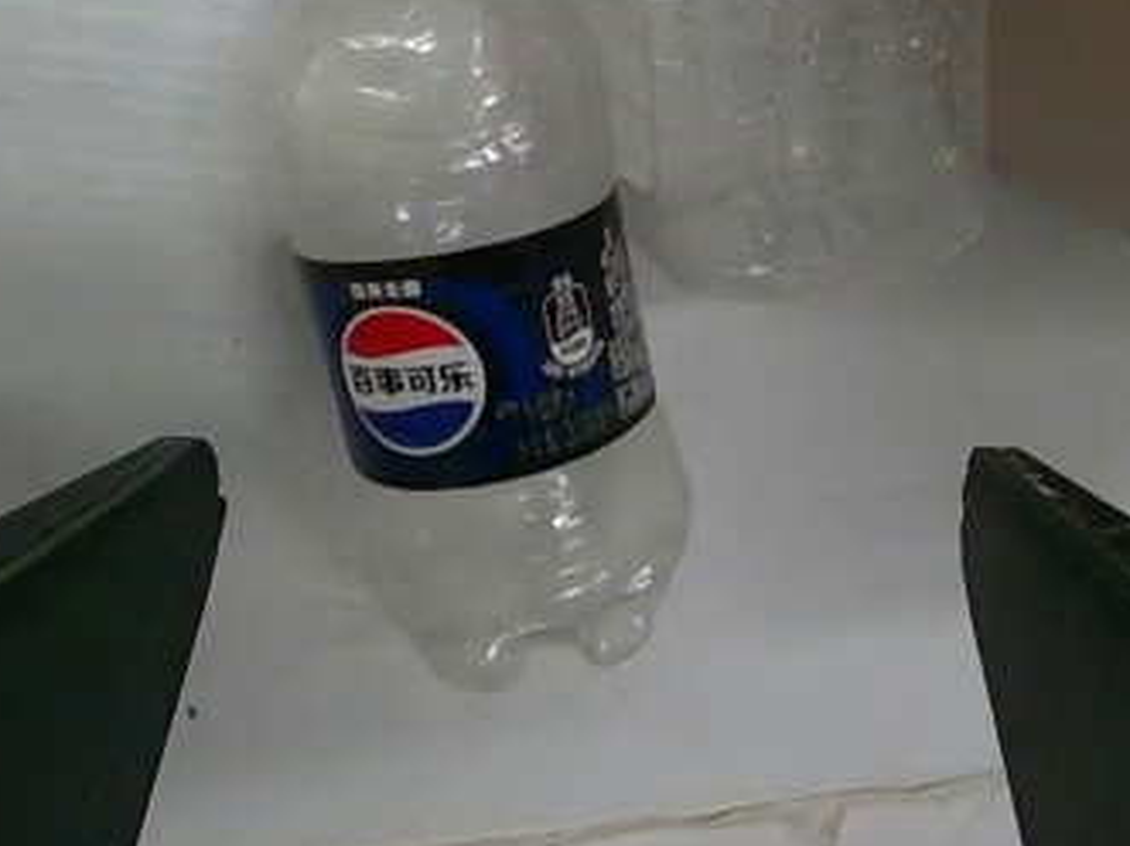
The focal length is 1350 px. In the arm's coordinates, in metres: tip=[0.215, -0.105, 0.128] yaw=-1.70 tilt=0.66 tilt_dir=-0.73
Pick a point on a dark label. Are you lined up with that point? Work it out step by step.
Dark label: at (486, 363)
Going straight down, the gripper lands at: (415, 281)
Gap right in the image ≈ 0.010 m
Gap up in the image ≈ -0.014 m
Image right, in the arm's axes = (cos(yaw), sin(yaw)) = (cos(-1.70), sin(-1.70)) = (-0.129, -0.992)
Image up, in the arm's axes = (-sin(yaw), cos(yaw)) = (0.992, -0.129)
Move = gap right × image right + gap up × image up = 0.010 × (-0.129, -0.992) + (-0.014) × (0.992, -0.129) = (-0.015, -0.008) m
Target = tip + move = (0.215, -0.105) + (-0.015, -0.008) = (0.200, -0.113) m
Distance to move = √((-0.015)² + (-0.008)²) = 0.017 m
Lined up (within 0.02 m)? 0.017 < 0.02, so yes
